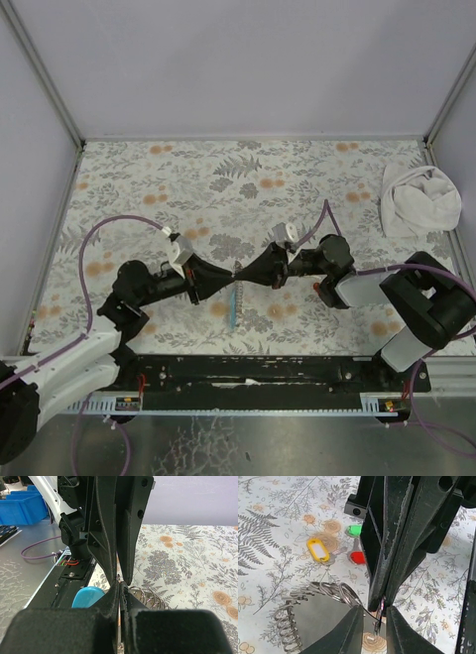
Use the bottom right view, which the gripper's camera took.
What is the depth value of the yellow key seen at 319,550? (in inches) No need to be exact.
about 16 inches
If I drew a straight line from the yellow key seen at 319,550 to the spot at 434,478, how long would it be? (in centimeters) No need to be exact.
about 29 centimeters
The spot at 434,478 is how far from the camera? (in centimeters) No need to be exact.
about 15 centimeters
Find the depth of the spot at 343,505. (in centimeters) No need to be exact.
about 51 centimeters
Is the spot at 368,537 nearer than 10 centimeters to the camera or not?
no
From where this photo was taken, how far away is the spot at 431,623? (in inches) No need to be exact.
about 15 inches
